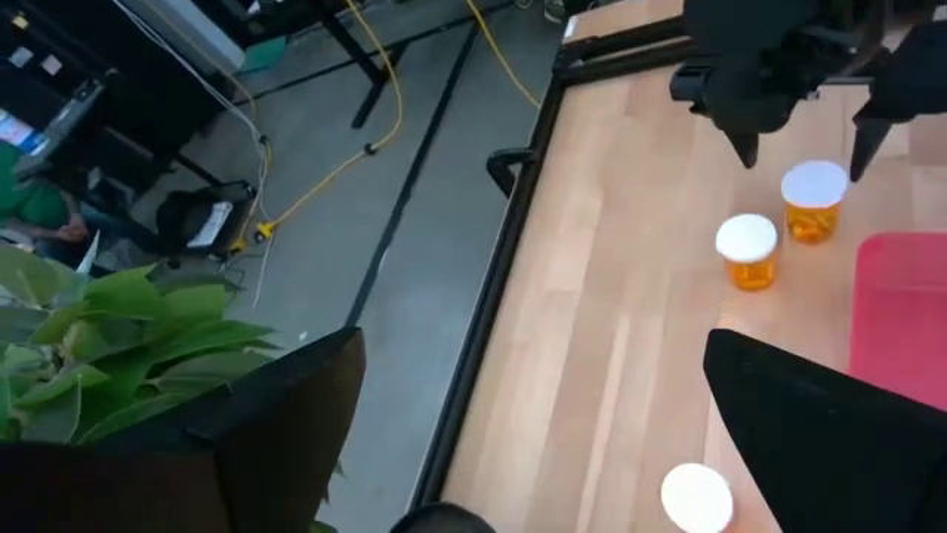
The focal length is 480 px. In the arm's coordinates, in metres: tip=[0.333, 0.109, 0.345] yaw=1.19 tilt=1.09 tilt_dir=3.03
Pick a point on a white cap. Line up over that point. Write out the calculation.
White cap: at (817, 178)
Where the gripper would land: below the picture
Gap right in the picture: about 0.166 m
Gap up in the picture: about 0.253 m
Picture right, in the arm's axes = (cos(yaw), sin(yaw)) = (cos(1.19), sin(1.19)) = (0.372, 0.928)
Picture up, in the arm's axes = (-sin(yaw), cos(yaw)) = (-0.928, 0.372)
Move = gap right * picture right + gap up * picture up = 0.166 * (0.372, 0.928) + 0.253 * (-0.928, 0.372) = (-0.173, 0.248) m
Goal = tip + move = (0.333, 0.109) + (-0.173, 0.248) = (0.160, 0.357) m
Length of the move = sqrt((-0.173)^2 + 0.248^2) = 0.302 m
Lined up to begin with (within 0.02 m)? 0.302 >= 0.02, so no
